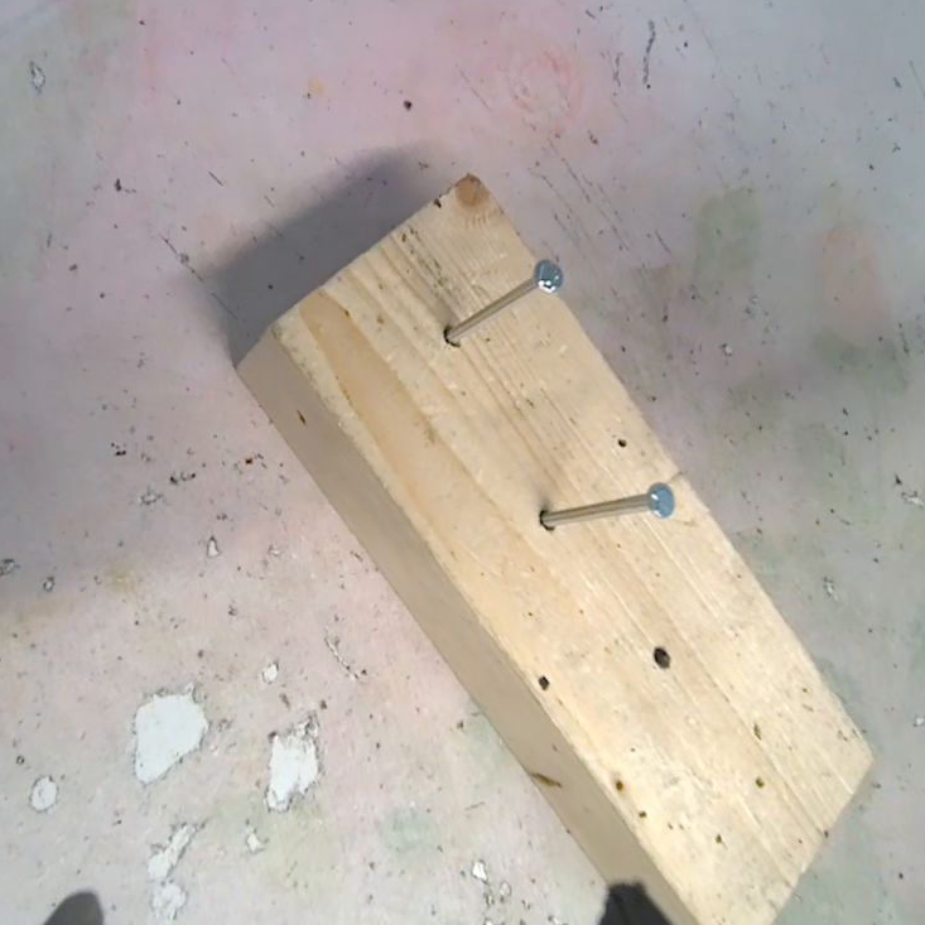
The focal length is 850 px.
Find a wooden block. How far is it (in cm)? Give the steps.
Location: (635, 666)
Edge pixels: (351, 265), (795, 881)
Size in the image = √((795 - 351)² + (881 - 265)²) = 759 px
Physical size ≈ 19.7 cm
Distance from the camera = focal length × physical size / size in the image = 850 × 19.7 / 759 = 22.1 cm
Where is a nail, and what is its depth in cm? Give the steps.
Location: (651, 499)
Edge pixels: (541, 512), (674, 499)
Size in the image = √((674 - 541)² + (512 - 499)²) = 134 px
Physical size ≈ 3.3 cm
Distance from the camera = focal length × physical size / size in the image = 850 × 3.3 / 134 = 20.9 cm
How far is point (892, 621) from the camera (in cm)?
31.9
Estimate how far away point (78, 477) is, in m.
0.223
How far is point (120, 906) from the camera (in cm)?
20.8
